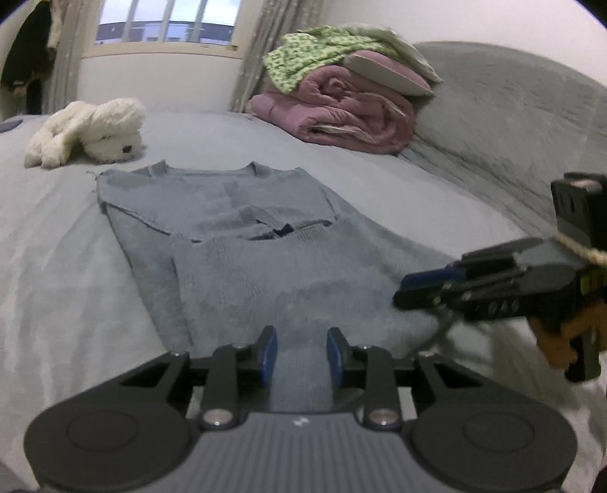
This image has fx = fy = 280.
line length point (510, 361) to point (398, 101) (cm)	104
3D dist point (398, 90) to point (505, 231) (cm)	69
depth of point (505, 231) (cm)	57
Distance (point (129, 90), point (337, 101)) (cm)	180
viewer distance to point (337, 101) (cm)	86
